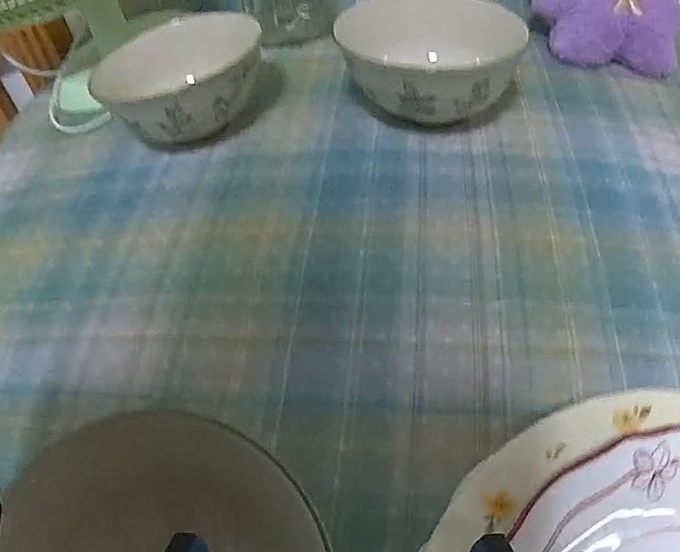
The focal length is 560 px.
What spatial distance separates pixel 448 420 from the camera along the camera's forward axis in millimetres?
236

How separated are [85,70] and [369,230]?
0.357 meters

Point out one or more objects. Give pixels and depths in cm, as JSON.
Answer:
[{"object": "cream floral plate", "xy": [531, 471], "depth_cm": 17.5}, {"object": "grey-beige plate", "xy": [180, 498], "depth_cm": 16.0}]

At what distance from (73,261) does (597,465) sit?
320mm

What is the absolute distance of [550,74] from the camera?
1.367 ft

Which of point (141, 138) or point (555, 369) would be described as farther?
point (141, 138)

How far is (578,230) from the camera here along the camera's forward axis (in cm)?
30.2

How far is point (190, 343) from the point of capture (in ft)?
0.914

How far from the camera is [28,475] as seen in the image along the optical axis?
163 mm

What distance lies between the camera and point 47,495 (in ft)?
0.528

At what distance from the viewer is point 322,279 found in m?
0.296

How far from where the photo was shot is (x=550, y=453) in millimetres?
179

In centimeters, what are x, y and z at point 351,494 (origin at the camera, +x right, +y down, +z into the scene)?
(0.5, 9.1, 22.0)

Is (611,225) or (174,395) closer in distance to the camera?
(174,395)

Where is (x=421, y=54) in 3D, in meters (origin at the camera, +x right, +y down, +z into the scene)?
(0.058, -0.164, 0.380)

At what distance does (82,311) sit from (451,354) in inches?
8.32

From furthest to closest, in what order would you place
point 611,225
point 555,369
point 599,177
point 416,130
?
point 416,130 → point 599,177 → point 611,225 → point 555,369

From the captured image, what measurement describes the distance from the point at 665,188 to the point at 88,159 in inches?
16.56
